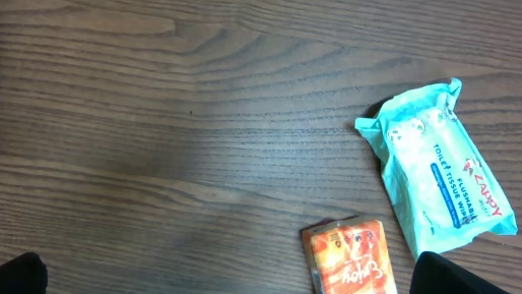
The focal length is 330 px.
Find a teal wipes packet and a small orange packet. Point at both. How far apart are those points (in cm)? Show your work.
Teal wipes packet: at (444, 189), depth ≈ 22.5 cm
Small orange packet: at (346, 251), depth ≈ 22.2 cm
Difference across the image ≈ 8.0 cm
Depth difference = 22.5 - 22.2 = 0.3 cm
Distance = √(difference across the image² + depth difference²) = √(8.0² + 0.3²) = 8.0 cm
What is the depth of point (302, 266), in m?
0.251
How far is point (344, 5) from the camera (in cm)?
25.6
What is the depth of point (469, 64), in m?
0.256
